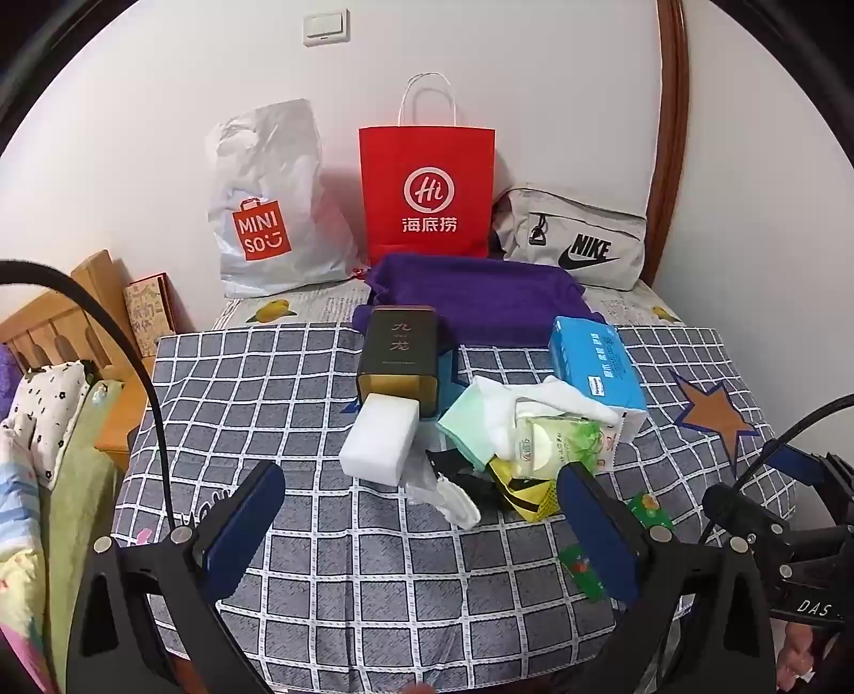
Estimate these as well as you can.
need width of the white sponge block
In millimetres, please. Leave out the unit.
54
As seen in the photo, which lies farther from the camera: the white plastic shopping bag or the blue tissue pack?
white plastic shopping bag
What's the range from the camera to the white sponge block, in millimetres? Leave out the unit.
262
How far away from the viewer does the purple towel at [484, 302] sit, in millimetres? Leave out the unit.
512
